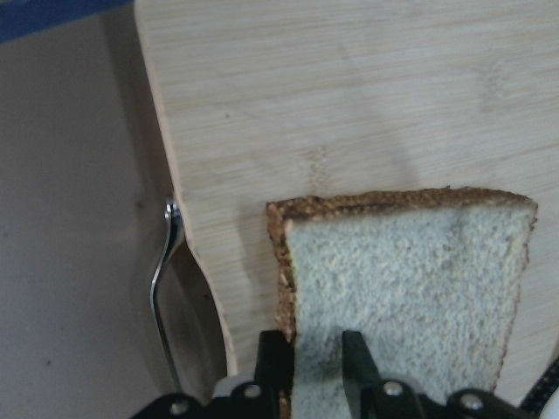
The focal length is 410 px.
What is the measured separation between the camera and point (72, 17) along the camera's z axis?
123 mm

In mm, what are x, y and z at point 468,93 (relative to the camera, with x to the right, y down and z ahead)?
(71, -44, 155)

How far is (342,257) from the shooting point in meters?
0.14

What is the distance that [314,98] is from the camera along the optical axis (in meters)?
0.14

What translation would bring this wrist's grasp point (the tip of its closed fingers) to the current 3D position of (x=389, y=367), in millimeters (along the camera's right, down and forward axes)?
(32, 6, 4)

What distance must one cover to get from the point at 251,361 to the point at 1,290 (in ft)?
0.30

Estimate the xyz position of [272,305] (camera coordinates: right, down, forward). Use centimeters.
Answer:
(-0.4, 3.6, 15.5)

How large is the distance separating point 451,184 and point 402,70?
0.167 ft

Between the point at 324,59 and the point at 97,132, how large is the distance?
79 millimetres

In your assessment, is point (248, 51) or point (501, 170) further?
point (501, 170)

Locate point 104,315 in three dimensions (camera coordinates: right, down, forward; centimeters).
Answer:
(-6.6, 4.0, 15.2)

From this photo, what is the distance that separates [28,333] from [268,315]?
8.7cm

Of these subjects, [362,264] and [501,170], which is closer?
[362,264]

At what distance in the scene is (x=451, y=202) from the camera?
0.500 feet

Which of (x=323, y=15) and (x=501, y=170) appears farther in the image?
(x=501, y=170)

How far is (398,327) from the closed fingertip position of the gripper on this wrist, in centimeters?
3.6

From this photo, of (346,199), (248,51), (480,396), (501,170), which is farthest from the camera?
(501,170)

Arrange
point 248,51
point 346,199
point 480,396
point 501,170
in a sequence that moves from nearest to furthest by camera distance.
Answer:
point 480,396 < point 248,51 < point 346,199 < point 501,170

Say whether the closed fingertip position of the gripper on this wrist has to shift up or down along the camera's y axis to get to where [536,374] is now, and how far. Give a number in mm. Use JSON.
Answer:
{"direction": "down", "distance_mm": 31}

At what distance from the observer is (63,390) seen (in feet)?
0.51

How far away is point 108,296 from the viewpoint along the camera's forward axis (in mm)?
150

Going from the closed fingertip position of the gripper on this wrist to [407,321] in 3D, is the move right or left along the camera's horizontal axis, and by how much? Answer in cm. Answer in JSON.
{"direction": "right", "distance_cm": 3.8}

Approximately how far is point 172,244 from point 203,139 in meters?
0.04

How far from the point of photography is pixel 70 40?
0.12m

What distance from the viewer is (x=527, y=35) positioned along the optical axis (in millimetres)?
155

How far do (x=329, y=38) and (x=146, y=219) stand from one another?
89 millimetres

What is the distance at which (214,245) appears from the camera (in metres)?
0.14
